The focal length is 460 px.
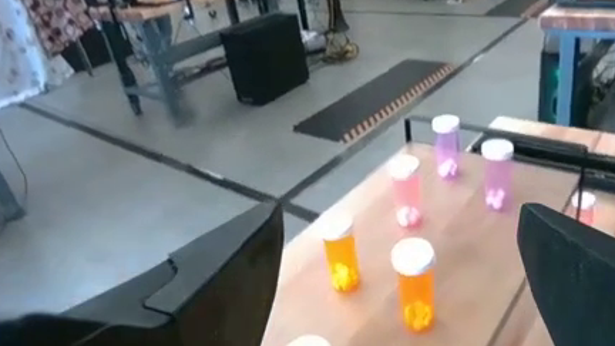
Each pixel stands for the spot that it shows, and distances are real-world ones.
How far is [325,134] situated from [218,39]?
1.289 m

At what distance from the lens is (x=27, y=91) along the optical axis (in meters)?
4.308

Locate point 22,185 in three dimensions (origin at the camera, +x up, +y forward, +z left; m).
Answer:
(-0.069, 3.031, 1.706)

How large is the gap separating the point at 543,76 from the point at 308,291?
2055 millimetres

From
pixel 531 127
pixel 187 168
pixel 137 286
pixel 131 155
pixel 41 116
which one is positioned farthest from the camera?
pixel 41 116

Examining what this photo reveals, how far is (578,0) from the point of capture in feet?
5.116

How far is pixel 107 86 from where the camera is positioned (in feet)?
15.046

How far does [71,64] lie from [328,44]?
248.1cm

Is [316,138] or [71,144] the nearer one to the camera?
[316,138]

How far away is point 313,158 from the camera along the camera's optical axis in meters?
2.689

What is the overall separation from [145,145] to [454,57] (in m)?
2.511

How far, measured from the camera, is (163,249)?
2.195m

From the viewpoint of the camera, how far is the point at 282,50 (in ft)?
11.800

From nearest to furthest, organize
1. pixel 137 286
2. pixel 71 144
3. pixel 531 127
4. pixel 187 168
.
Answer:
pixel 137 286 → pixel 531 127 → pixel 187 168 → pixel 71 144

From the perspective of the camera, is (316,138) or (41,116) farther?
(41,116)

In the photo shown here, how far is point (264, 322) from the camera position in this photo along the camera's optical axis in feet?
0.312

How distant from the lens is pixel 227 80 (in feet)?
13.773

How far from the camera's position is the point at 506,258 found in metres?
0.350

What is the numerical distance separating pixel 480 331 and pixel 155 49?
3.399 metres

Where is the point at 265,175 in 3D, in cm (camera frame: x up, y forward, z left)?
(-1.1, 262.5, 22.1)

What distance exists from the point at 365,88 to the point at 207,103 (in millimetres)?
1285

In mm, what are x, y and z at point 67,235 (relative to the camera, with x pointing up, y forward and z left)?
(-301, 2446, 1160)
